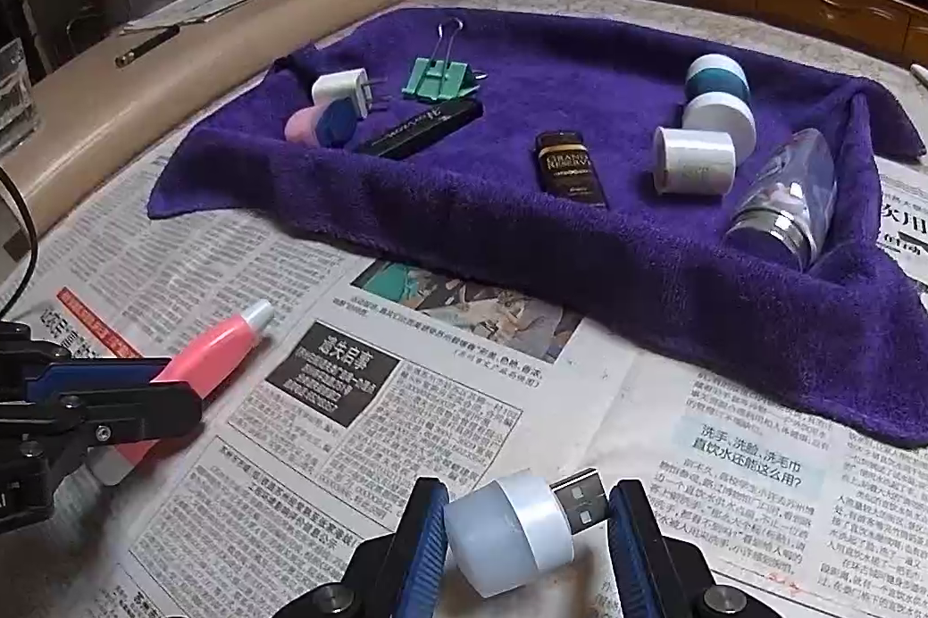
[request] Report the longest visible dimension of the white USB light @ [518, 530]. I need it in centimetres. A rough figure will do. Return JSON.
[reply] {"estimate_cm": 4}
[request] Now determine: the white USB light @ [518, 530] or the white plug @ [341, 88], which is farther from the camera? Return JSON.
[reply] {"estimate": "white plug"}
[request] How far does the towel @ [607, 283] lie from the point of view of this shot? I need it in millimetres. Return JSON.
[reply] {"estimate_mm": 176}
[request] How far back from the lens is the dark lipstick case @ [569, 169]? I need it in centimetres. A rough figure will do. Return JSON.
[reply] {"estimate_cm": 23}
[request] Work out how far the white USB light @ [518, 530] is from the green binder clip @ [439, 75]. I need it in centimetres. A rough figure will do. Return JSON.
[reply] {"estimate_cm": 28}
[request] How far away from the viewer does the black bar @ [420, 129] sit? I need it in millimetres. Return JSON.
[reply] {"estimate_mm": 258}
